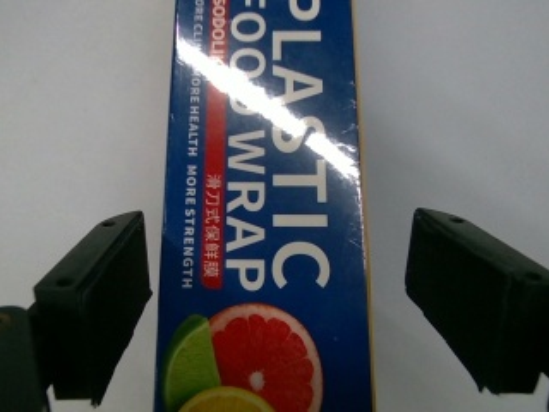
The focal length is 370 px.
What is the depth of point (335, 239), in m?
0.09
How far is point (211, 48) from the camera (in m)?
0.10
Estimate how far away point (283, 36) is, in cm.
10.4
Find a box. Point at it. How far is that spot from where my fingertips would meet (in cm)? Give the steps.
Where the fingertips would meet: at (275, 227), depth ~ 11.2 cm
Box: at (263, 347), depth ~ 8.9 cm
Forward = object depth - fingertip depth = 8.9 - 11.2 = -2.3 cm
Right of the fingertips ~ -0.5 cm
Down from the fingertips ~ 2.7 cm
Straight-line distance = sqrt(forward**2 + right**2 + down**2) = sqrt((-2.3)**2 + (-0.5)**2 + 2.7**2) = 3.6 cm
